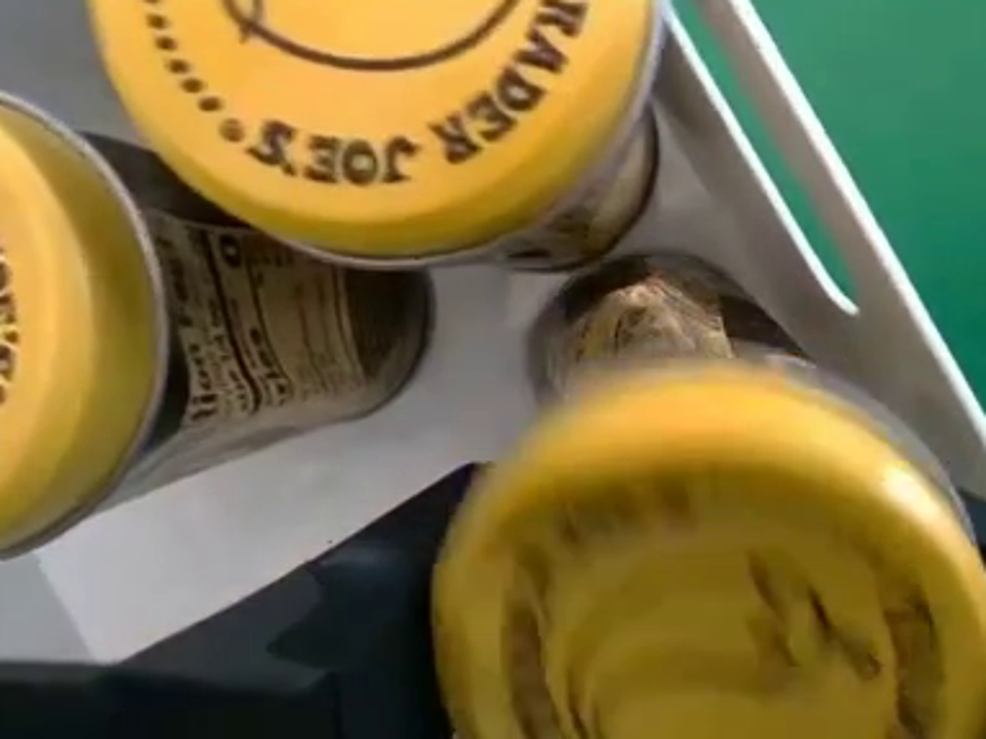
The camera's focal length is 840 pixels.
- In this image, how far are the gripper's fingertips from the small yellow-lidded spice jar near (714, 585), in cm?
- 4.0 centimetres
